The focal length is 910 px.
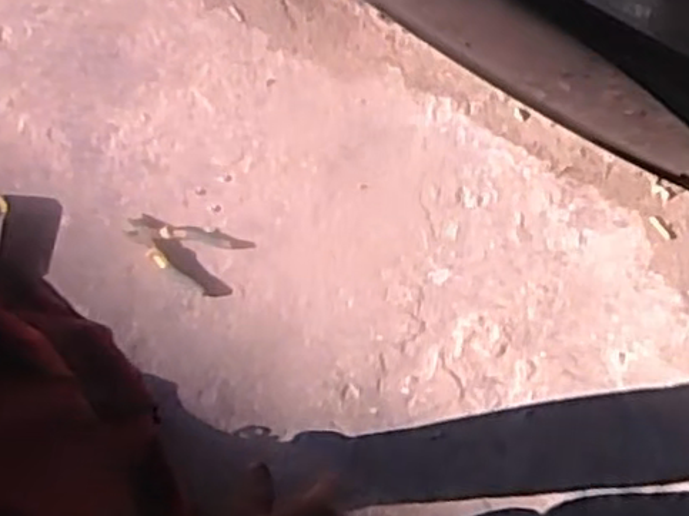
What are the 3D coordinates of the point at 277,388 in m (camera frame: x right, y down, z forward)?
(-0.112, 0.218, 1.517)

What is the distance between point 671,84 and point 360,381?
0.71 m

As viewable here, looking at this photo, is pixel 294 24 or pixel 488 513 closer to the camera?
pixel 488 513

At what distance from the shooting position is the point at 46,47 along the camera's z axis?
5.679 feet

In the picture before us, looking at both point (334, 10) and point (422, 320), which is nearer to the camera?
point (422, 320)

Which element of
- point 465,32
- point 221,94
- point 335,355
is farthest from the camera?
point 221,94

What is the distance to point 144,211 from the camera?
5.320 feet

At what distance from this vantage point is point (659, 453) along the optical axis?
1.44 m

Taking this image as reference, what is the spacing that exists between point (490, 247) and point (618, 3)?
2.123ft

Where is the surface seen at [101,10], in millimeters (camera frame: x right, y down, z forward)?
(-461, -470, 1738)

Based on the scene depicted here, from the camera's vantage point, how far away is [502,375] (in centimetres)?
150.6

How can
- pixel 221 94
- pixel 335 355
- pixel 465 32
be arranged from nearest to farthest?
1. pixel 465 32
2. pixel 335 355
3. pixel 221 94

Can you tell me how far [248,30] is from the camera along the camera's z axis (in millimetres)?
1735

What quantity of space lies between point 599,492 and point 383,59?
0.86 meters

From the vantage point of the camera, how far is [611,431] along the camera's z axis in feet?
4.75

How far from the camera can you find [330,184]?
5.274 ft

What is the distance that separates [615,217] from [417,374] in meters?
0.44

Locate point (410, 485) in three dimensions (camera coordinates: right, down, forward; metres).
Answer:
(0.106, 0.367, 1.460)

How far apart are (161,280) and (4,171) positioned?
1.225 feet

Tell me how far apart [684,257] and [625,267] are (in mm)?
106

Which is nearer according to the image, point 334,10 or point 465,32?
point 465,32

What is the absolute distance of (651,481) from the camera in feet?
4.72

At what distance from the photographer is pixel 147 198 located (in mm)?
1642
